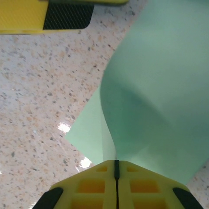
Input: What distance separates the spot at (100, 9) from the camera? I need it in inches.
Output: Roughly 5.4 in from the viewpoint.
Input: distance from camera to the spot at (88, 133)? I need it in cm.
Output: I'd say 14.2 cm.
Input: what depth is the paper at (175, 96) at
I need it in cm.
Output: About 11.7 cm.
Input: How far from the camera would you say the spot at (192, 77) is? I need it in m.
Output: Close to 0.113 m.
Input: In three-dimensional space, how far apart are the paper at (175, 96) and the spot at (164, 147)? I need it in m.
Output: ~0.038 m
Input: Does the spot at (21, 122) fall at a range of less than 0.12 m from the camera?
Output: no
